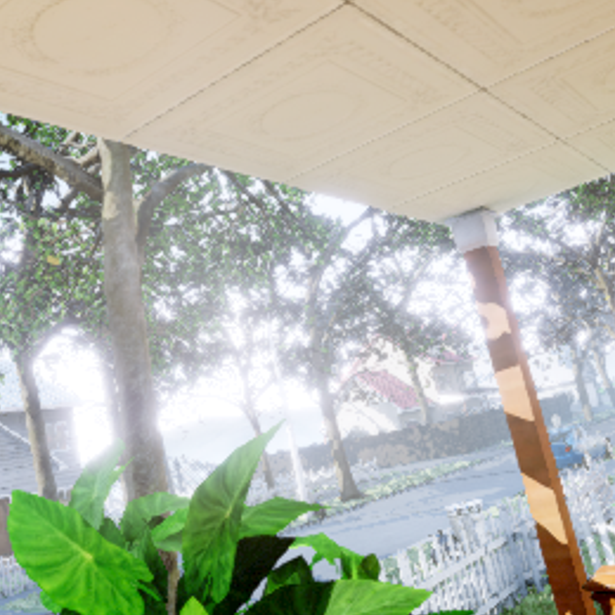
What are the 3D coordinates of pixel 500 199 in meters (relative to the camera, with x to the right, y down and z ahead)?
(1.13, -0.65, 4.67)

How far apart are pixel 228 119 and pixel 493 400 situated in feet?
245

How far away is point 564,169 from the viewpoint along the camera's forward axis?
4325 millimetres

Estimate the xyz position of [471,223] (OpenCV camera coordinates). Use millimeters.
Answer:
(988, -523, 4792)

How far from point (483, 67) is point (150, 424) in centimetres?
687

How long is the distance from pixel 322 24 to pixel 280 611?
1.66 metres

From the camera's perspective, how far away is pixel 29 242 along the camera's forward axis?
1227cm

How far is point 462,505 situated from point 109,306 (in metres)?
7.58

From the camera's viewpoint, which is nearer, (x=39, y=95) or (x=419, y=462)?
(x=39, y=95)

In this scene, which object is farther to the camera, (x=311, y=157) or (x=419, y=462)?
(x=419, y=462)

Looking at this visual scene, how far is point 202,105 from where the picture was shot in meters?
2.56

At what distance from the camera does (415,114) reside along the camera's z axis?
307 cm

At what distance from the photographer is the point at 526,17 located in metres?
2.50

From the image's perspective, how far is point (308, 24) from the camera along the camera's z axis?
7.33 ft

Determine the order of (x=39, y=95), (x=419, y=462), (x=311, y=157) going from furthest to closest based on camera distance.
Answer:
1. (x=419, y=462)
2. (x=311, y=157)
3. (x=39, y=95)

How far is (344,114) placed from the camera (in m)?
2.91

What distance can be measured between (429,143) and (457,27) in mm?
992

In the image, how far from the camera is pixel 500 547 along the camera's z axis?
10.0 m

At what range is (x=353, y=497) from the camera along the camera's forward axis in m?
30.1

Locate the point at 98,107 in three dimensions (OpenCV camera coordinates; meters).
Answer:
(-0.69, -0.65, 2.40)

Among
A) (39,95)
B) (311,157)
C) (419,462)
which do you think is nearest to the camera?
(39,95)

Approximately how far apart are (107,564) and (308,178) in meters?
2.03
